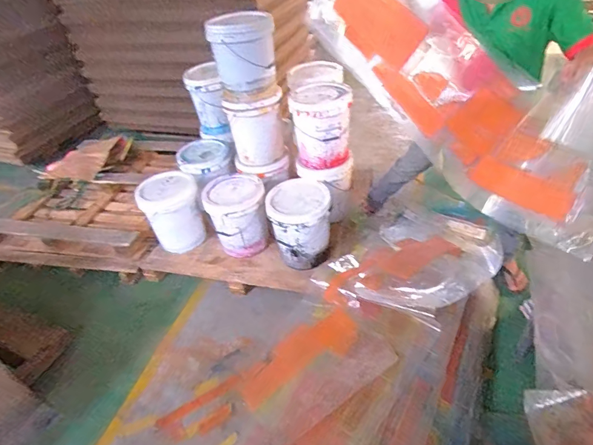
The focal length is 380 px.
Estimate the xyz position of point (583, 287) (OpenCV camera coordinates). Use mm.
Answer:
(675, 152, 878)

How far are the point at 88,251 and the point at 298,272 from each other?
1.210 meters

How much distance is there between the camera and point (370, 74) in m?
1.588

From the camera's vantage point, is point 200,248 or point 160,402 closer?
point 160,402

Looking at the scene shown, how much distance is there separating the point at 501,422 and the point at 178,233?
1.644 metres

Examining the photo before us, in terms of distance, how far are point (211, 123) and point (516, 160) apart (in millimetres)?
1789

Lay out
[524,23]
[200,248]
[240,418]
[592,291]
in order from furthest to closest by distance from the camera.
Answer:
[200,248]
[240,418]
[524,23]
[592,291]

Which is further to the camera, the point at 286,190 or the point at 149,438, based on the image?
the point at 286,190

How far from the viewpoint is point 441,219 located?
215.4cm

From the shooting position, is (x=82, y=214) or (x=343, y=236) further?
(x=82, y=214)

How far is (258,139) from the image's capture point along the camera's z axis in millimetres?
1942

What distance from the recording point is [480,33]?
1.286m

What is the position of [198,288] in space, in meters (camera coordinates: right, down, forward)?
(-0.516, 0.349, 1.990)

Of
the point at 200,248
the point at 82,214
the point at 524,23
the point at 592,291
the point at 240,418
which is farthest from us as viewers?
the point at 82,214

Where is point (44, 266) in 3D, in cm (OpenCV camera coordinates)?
(-141.8, 24.7, 214.0)

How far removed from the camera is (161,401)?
1.525 meters

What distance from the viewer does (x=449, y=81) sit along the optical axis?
142.2cm

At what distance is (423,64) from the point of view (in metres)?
1.452

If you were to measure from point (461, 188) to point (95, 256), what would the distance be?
1909mm

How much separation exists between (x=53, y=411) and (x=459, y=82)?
2.034 metres

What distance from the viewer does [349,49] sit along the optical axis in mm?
1608

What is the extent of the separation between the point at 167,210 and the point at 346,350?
1130mm

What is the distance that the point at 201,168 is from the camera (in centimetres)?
215.4
